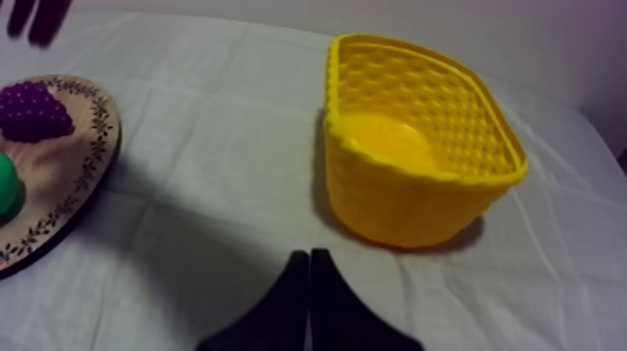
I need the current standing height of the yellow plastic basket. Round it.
I'd say 4 inches.
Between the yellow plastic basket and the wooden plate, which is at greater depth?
The yellow plastic basket is more distant.
